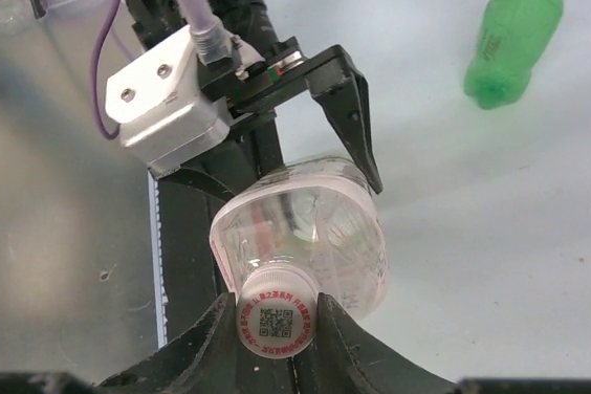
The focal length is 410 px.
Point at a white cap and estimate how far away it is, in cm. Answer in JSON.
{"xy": [278, 296], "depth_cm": 13.8}
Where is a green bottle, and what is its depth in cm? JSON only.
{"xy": [518, 30], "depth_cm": 34.5}
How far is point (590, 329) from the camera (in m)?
0.345
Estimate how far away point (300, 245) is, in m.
0.185
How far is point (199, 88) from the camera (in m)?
0.158
